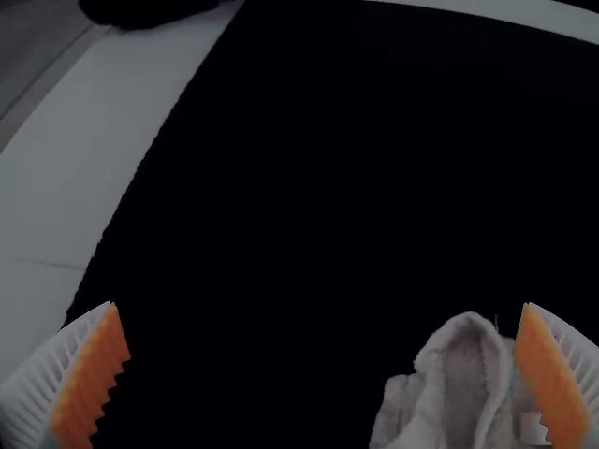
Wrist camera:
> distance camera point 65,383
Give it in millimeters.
The camera is 89 mm from point 65,383.
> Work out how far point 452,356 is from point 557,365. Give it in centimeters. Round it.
My estimate is 14 cm.
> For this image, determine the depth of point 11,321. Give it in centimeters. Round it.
31 cm.
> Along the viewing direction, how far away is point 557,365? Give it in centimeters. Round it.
It's 10 cm away.
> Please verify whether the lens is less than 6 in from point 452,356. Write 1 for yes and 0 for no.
0
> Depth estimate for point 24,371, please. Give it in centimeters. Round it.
Close to 9 cm.
